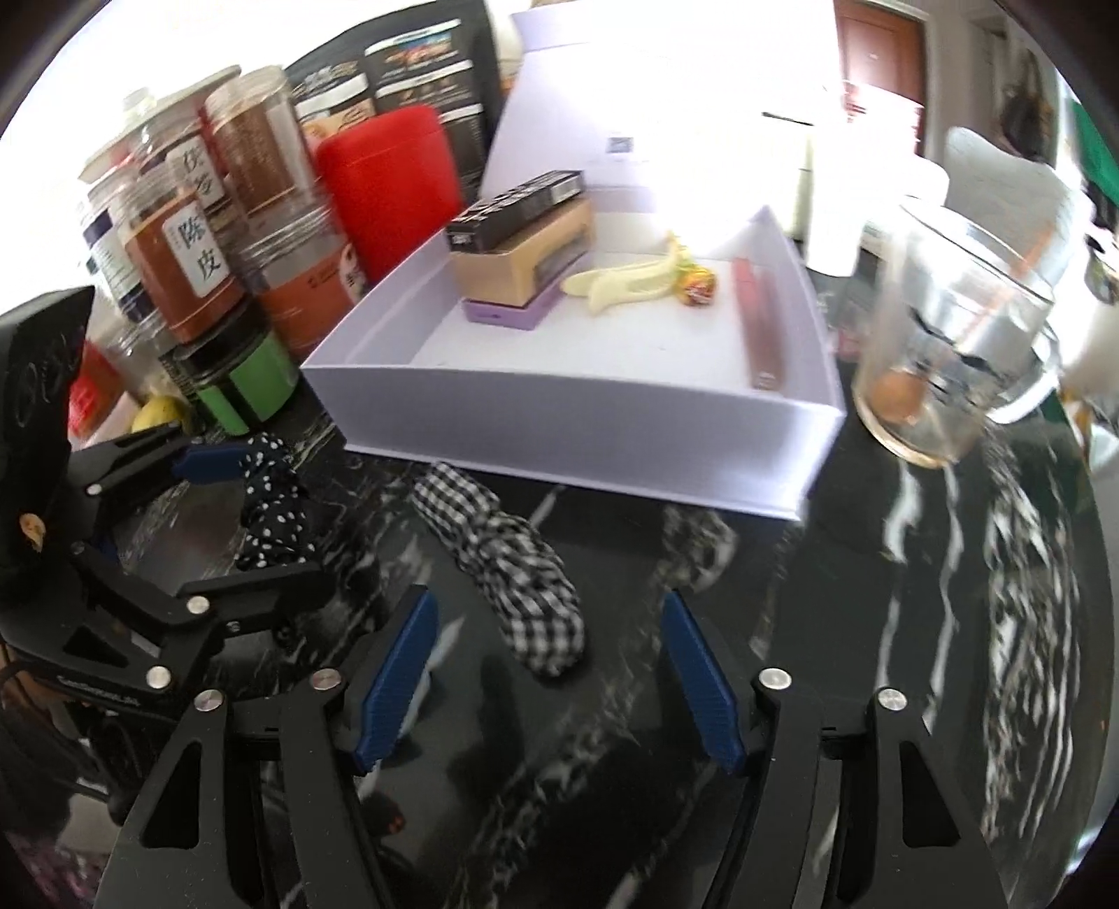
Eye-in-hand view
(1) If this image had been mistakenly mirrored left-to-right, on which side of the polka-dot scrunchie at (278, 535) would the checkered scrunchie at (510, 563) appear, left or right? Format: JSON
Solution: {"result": "left"}
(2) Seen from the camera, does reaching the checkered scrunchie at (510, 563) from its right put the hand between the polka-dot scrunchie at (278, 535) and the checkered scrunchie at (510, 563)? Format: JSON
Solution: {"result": "no"}
